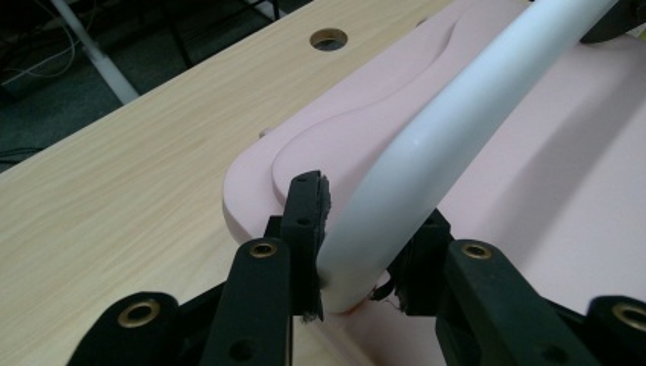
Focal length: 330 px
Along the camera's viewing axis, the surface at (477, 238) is 11.6 centimeters out.
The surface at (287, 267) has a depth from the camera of 6.7 centimeters.
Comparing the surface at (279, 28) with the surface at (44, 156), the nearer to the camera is the surface at (44, 156).
